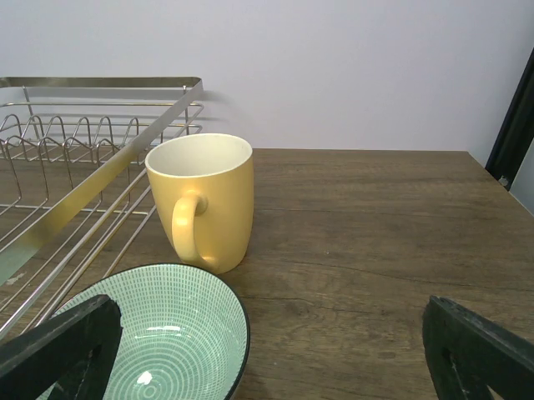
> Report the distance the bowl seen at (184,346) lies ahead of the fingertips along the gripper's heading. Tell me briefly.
0.071 metres along the approach axis.
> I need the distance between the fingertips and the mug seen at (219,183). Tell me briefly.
Estimated at 0.140 metres.
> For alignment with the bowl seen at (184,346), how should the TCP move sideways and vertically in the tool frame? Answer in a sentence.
Shift it 0.053 metres left and 0.096 metres down.
